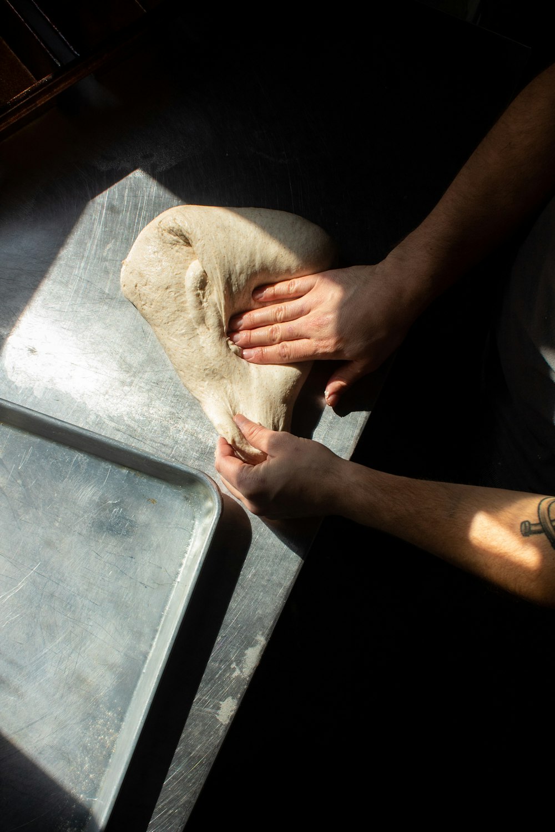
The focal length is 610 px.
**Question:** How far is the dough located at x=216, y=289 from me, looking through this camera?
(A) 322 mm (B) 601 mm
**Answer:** (B)

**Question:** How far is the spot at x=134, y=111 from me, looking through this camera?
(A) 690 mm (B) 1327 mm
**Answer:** (A)

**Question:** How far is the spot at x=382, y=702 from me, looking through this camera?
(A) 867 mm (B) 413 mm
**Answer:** (A)

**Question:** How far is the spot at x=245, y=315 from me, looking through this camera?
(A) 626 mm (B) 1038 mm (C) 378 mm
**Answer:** (A)

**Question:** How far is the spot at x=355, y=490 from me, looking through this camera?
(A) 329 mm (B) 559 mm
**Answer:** (B)

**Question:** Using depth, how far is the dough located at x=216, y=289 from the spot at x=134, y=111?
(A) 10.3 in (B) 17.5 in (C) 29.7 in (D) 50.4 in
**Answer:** (A)

